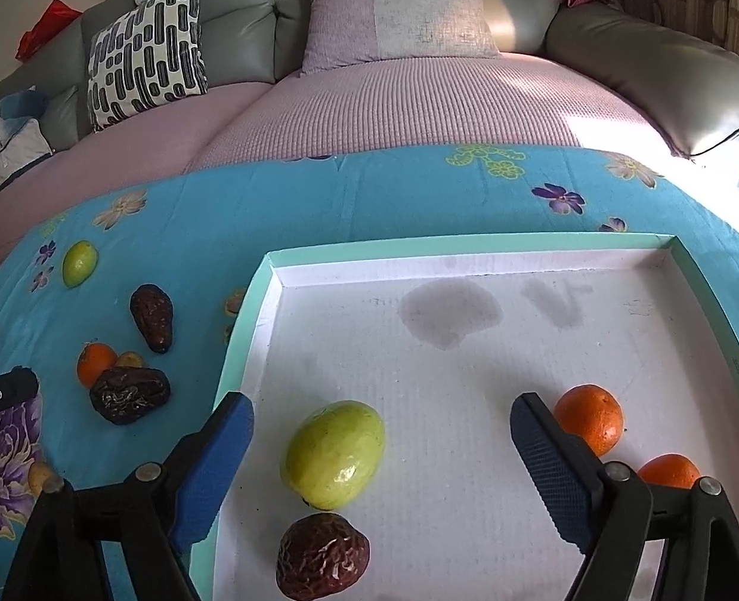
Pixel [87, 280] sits 0.298 m from the camera.
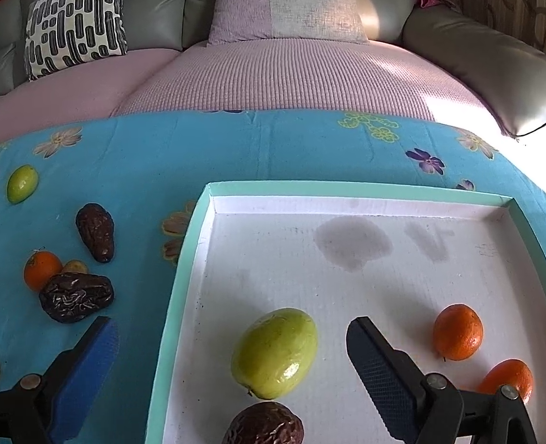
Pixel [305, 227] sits 0.228 m from the camera.
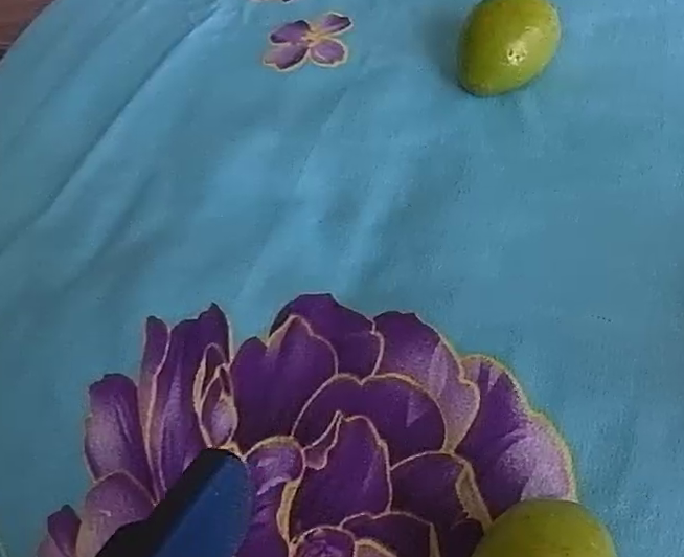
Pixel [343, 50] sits 0.274 m from the camera.
